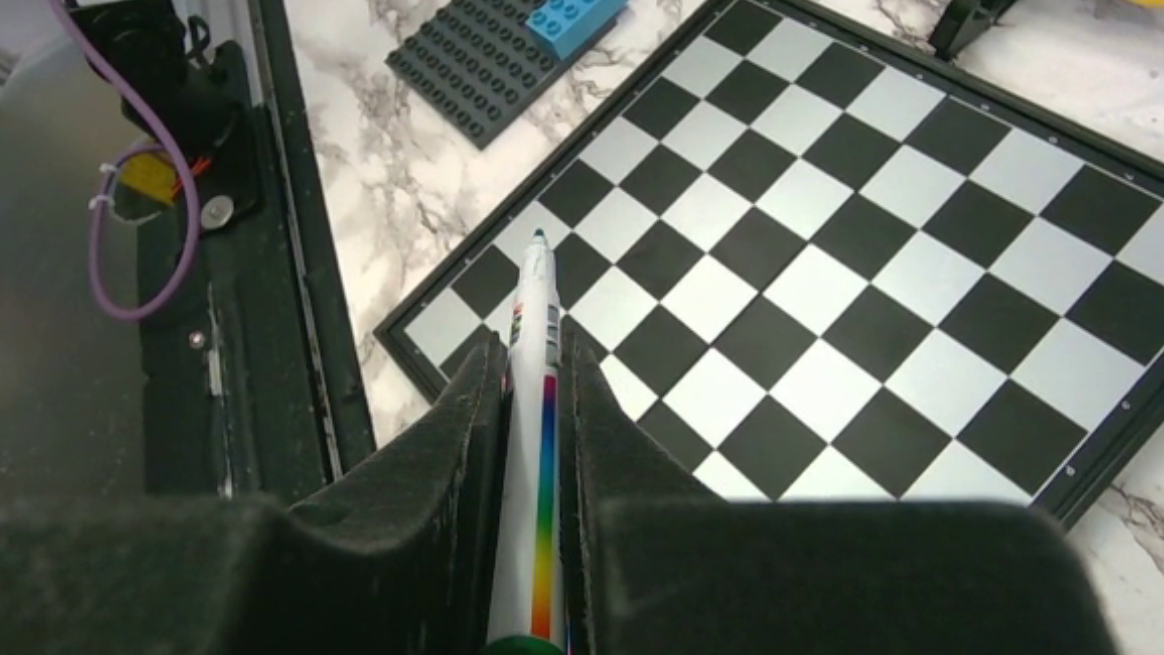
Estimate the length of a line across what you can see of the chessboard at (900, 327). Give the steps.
True span: about 31.6 cm
Endpoints: (547, 166), (1144, 439)
Apparent span = sqrt((1144 - 547)^2 + (439 - 166)^2) = 656 px
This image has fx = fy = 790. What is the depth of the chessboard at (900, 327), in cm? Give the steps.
Distance = focal length * true span / apparent span = 790 * 31.6 / 656 = 38.1 cm
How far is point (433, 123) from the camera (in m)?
0.554
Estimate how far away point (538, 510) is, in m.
0.106
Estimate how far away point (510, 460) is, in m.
0.115
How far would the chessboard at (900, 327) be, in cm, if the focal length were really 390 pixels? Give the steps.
Distance = focal length * true span / apparent span = 390 * 31.6 / 656 = 18.8 cm
